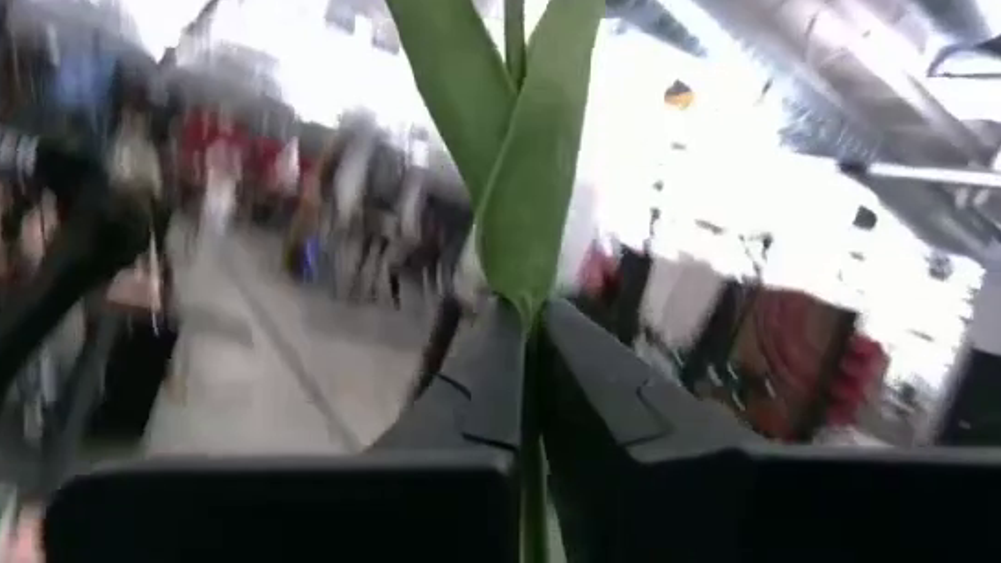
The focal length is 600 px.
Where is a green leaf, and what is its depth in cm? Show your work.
Pixel: (460, 74)
Endpoints: (404, 54), (480, 20)
Span in the image = sqrt((480 - 404)^2 + (54 - 20)^2) = 83 px
True span ≈ 1.6 cm
Distance from the camera = focal length * true span / span in the image = 600 * 1.6 / 83 = 11.6 cm
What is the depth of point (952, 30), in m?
2.190
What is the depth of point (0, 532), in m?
0.580
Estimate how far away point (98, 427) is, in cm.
226.5
